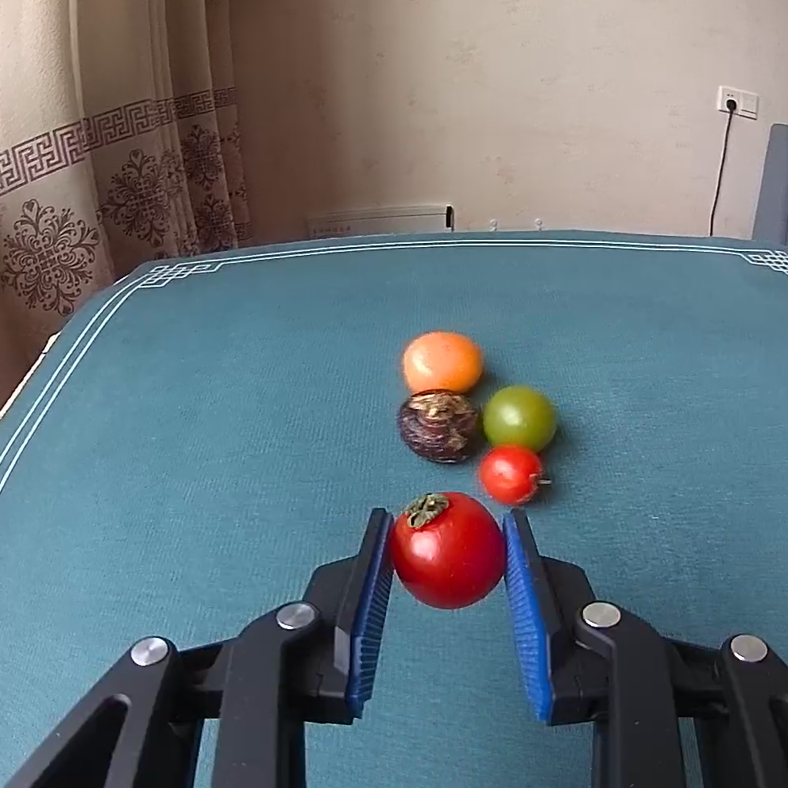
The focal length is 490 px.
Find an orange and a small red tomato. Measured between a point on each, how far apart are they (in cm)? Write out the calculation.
Orange: pixel (442, 363), depth ≈ 25.1 cm
Small red tomato: pixel (510, 474), depth ≈ 20.6 cm
Difference across the image ≈ 5.9 cm
Depth difference = 25.1 − 20.6 = 4.5 cm
Straight-line distance = √(difference across the image² + depth difference²) = √(5.9² + 4.5²) = 7.4 cm
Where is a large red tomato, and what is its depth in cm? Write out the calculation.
Location: (448, 554)
Edge pixels: (402, 584), (493, 516)
Span in pixels = √((493 − 402)² + (584 − 516)²) = 114 px
Physical span ≈ 2.7 cm
Distance from the camera = focal length × physical span ÷ span in pixels = 490 × 2.7 ÷ 114 = 11.6 cm
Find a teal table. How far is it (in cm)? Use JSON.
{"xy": [172, 438], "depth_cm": 23.7}
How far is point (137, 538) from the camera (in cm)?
18.8
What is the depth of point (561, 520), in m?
0.21
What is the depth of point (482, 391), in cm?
27.6
